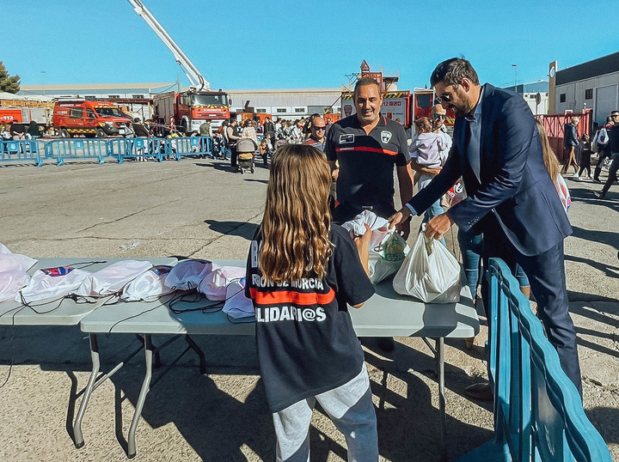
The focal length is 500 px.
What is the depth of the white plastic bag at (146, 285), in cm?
312.3
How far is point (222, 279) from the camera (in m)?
3.09
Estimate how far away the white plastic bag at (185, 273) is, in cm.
320.7
